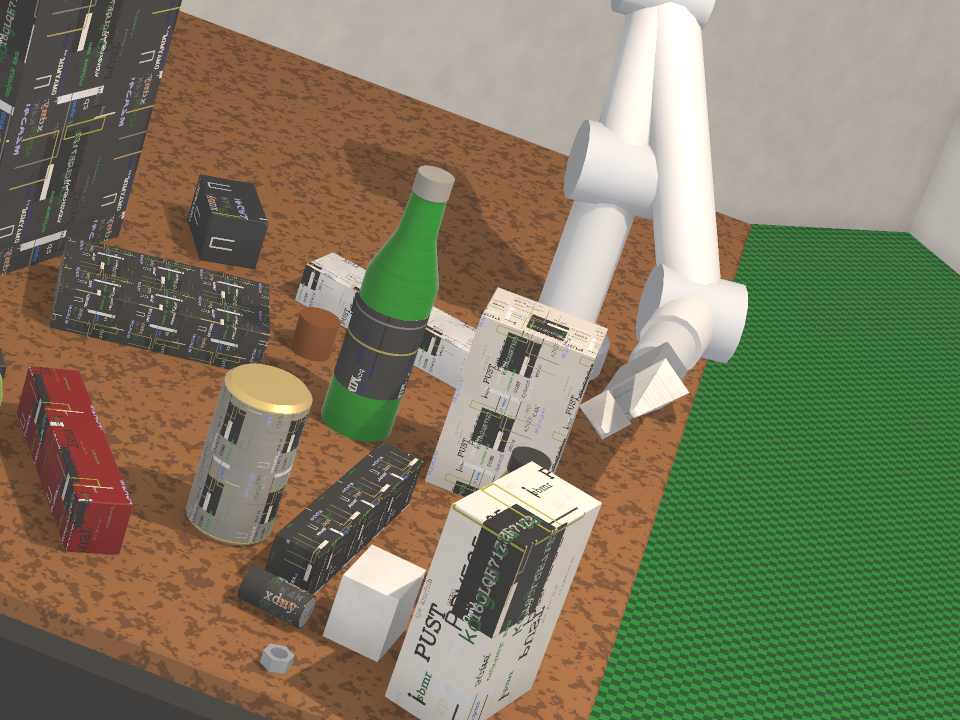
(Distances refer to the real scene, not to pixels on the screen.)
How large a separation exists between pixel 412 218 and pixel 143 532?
0.340 meters

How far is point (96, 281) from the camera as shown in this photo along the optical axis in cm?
210.5

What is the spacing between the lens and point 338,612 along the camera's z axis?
1.809m

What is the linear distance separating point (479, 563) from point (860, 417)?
314.1 centimetres

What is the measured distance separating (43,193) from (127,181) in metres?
0.121

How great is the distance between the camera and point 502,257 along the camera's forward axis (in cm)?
250.1

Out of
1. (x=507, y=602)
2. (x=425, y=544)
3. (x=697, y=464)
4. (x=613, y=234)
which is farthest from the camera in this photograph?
(x=697, y=464)

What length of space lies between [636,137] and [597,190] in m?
0.057

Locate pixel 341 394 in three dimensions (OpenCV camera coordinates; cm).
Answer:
(-11.2, 2.8, 207.9)

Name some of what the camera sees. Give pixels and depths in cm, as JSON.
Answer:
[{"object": "cylinder", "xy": [315, 334], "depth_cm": 217.7}]

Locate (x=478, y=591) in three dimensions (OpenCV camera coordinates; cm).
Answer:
(-0.1, 15.5, 171.4)

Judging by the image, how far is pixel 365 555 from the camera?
1.829m

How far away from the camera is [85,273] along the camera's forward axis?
2112 millimetres

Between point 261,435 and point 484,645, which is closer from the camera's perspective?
point 484,645

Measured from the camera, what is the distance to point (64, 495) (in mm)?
1830

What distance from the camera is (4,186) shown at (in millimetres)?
2091

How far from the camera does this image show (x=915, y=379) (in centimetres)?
500.3
